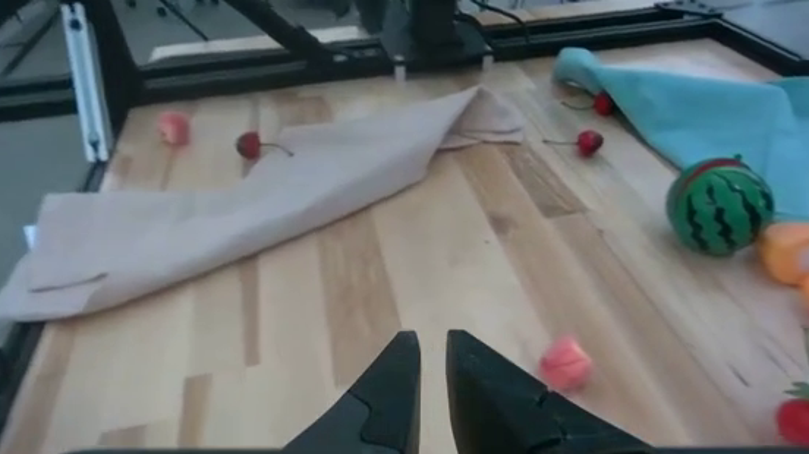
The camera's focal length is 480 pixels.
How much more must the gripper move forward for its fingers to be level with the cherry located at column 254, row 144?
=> 13.8 in
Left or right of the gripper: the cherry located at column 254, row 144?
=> Left
